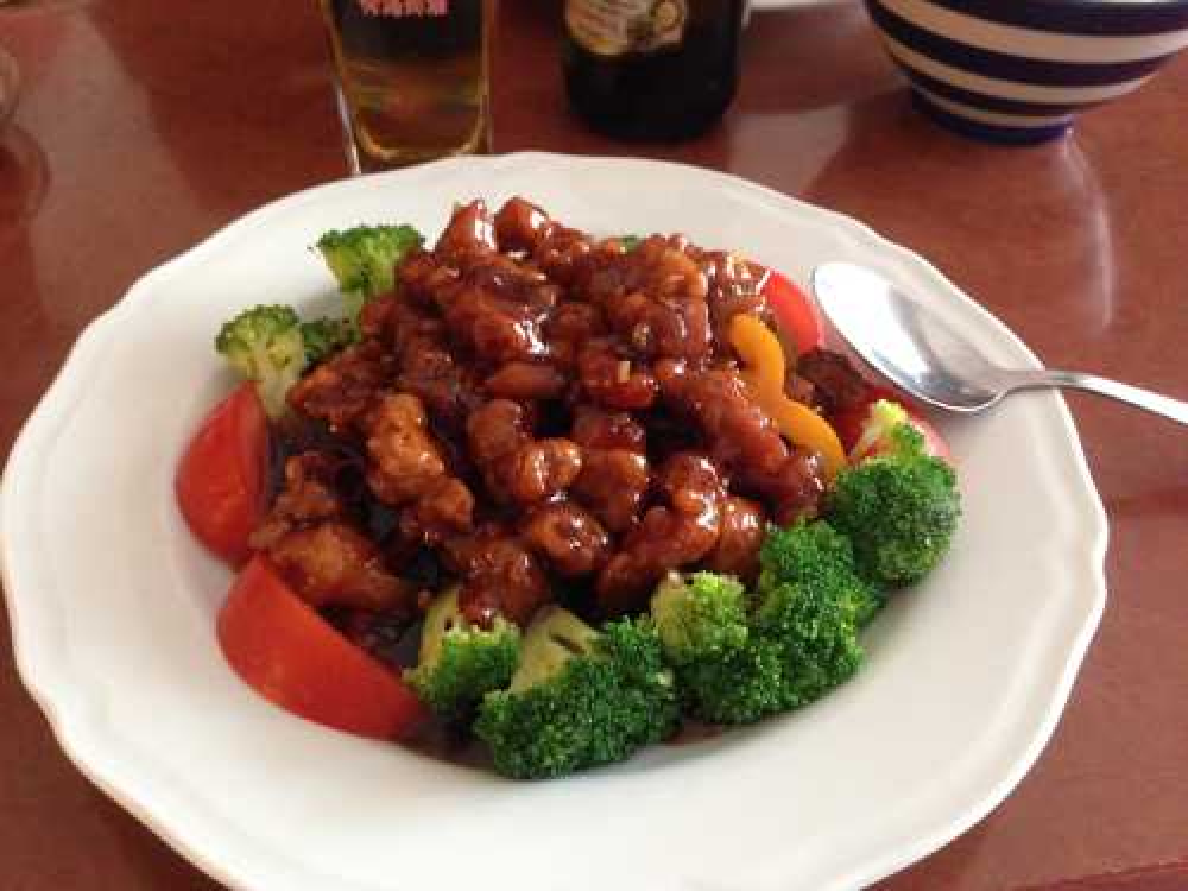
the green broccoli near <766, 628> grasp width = 5.1 cm
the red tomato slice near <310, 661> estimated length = 5.4 cm
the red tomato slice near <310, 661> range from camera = 47.6 cm
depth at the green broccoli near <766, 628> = 48.7 cm
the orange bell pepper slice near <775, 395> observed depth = 53.0 cm
